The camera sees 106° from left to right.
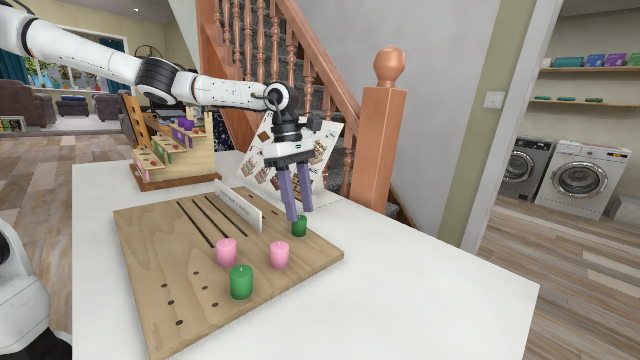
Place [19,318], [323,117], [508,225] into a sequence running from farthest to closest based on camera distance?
[508,225] → [323,117] → [19,318]

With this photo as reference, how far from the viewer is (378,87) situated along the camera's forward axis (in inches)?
28.43

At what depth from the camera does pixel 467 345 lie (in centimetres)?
36.4

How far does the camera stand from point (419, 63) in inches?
62.52

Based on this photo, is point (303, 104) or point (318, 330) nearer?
point (318, 330)

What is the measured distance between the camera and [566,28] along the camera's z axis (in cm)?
317.6

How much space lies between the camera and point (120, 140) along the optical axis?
4.87 meters

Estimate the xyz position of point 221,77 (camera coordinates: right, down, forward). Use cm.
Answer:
(-63.1, -65.7, 154.7)

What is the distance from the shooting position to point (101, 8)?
180.20 inches

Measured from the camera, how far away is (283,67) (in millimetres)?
2061

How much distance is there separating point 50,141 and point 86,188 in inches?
216.91

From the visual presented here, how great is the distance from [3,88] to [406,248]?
24.452ft

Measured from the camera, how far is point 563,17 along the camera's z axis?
3.18 meters

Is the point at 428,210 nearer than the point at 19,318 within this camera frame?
No

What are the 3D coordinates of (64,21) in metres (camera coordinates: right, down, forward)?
(-4.719, -2.927, 4.460)

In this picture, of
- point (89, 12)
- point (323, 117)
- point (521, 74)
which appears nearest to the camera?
point (521, 74)

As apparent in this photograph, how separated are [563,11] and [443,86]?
3.14 meters

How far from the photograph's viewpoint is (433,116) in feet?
5.18

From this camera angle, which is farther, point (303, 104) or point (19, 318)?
point (303, 104)

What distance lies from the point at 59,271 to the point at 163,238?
5.380 ft

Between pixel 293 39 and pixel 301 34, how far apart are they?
8.8 centimetres

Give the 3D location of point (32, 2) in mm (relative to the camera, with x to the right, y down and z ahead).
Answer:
(-4955, -3059, 4162)

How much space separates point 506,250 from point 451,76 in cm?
164.0
